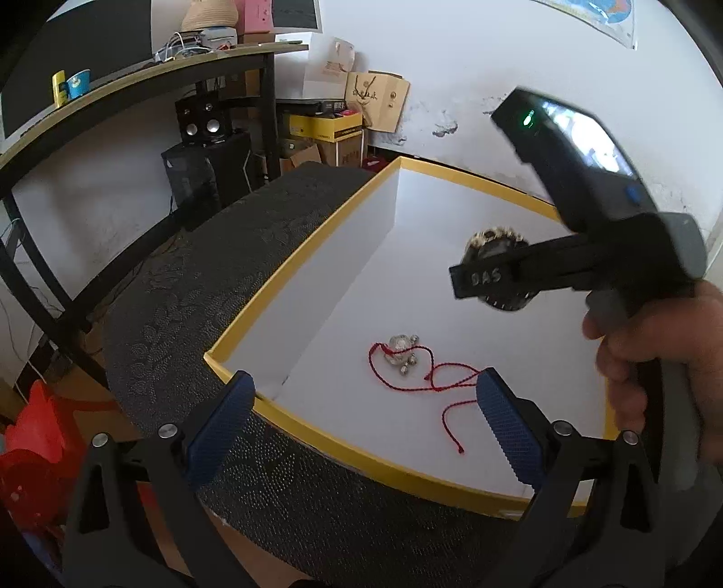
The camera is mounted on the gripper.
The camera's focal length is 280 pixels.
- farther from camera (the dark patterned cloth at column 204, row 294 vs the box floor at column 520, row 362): dark patterned cloth
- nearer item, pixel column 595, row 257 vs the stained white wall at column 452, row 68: pixel column 595, row 257
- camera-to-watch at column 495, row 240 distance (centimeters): 19.8
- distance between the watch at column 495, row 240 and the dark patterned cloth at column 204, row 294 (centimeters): 30.8
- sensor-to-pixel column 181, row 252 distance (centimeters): 33.8
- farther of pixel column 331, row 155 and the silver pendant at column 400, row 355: pixel column 331, row 155
